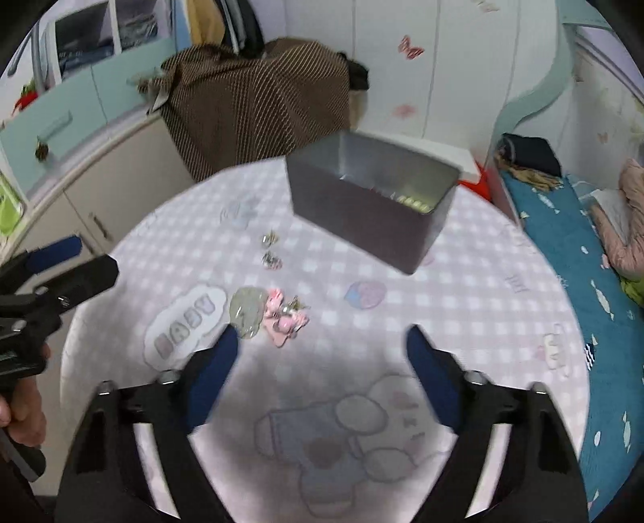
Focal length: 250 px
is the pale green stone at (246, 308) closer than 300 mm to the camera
yes

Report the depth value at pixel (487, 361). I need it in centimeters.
14.8

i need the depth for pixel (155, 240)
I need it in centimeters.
25.7

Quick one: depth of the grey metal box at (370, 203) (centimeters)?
18.3

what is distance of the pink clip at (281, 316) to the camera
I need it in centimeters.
18.7

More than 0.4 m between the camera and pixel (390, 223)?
no

